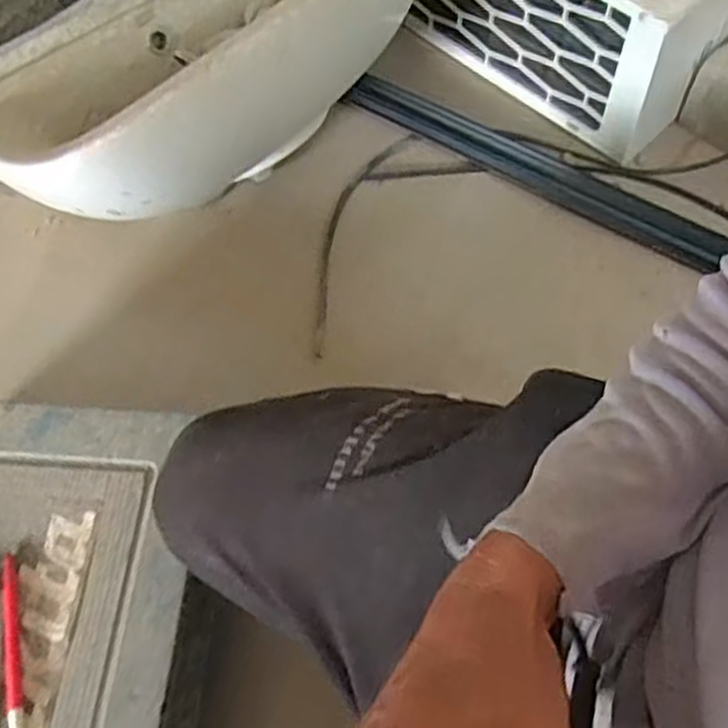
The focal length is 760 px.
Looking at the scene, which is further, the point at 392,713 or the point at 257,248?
the point at 257,248

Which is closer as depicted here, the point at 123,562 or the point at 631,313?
the point at 123,562

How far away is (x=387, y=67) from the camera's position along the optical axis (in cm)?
101.4

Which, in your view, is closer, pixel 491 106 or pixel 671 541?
pixel 671 541

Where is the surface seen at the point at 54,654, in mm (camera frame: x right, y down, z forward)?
(-228, 213, 585)

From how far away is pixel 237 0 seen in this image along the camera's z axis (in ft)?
2.74

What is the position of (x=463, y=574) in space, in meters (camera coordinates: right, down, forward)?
(0.040, 0.083, 0.310)

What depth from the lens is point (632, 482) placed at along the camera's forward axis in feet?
1.04

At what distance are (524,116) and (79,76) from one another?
51.9 cm

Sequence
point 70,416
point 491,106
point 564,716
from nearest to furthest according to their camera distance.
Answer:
point 564,716
point 70,416
point 491,106

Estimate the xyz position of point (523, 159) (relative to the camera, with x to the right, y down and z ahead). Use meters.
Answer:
(0.190, -0.246, 0.890)

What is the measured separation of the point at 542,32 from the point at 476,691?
0.76 metres

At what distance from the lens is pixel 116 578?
60.3 centimetres

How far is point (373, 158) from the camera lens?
2.987 feet

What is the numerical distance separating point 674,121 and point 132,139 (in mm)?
667

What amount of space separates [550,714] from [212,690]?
1.575ft

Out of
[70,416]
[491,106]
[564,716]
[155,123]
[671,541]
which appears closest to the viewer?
[564,716]

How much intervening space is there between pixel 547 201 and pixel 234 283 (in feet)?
1.22

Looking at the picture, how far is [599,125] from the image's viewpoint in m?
0.87

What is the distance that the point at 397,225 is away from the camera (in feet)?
2.88

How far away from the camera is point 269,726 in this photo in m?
0.67

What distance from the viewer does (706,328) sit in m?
0.34

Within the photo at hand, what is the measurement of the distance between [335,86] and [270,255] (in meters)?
0.21
